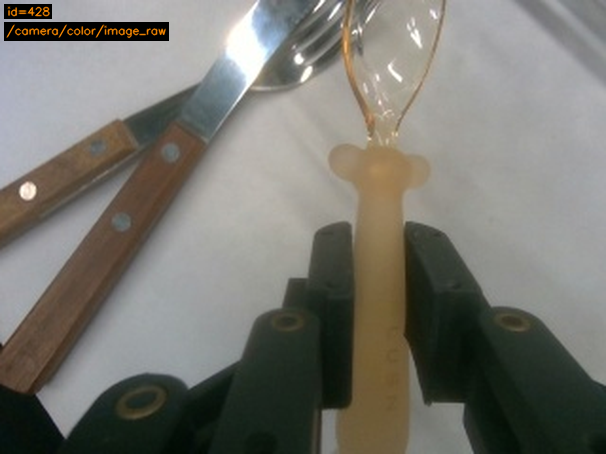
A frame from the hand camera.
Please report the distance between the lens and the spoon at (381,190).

roughly 3.2 inches

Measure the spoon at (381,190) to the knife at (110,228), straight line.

roughly 3.7 inches

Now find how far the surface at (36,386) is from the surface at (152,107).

roughly 3.8 inches

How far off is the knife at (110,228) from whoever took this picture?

roughly 5.4 inches

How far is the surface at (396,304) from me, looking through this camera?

roughly 3.1 inches

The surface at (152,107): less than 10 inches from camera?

yes

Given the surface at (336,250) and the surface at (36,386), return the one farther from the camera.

the surface at (36,386)

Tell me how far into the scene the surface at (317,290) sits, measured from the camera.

roughly 2.8 inches

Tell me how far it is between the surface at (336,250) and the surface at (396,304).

roughly 0.6 inches

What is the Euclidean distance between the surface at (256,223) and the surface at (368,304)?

roughly 2.9 inches

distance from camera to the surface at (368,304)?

roughly 3.1 inches

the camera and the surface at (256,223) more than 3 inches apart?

yes

